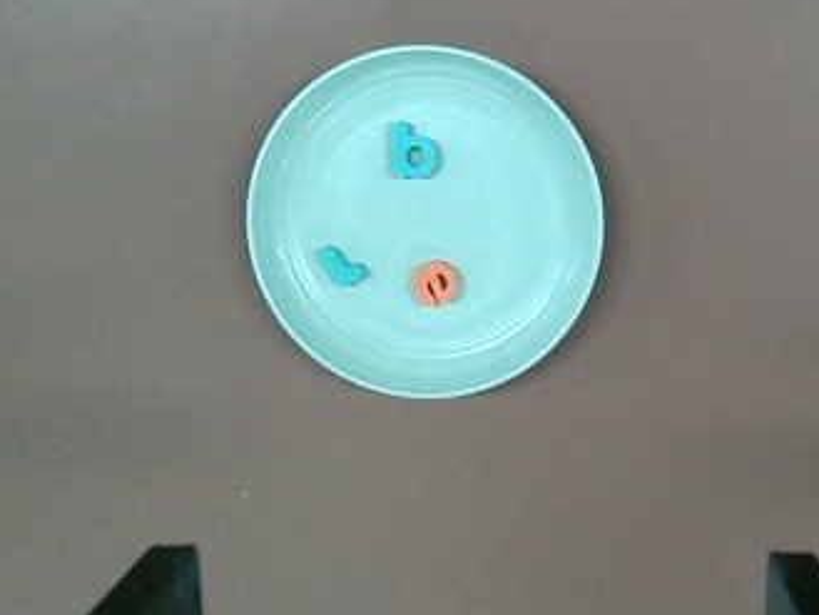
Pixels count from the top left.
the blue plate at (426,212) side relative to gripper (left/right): left
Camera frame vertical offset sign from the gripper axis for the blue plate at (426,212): up
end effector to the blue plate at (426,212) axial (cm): 39.5
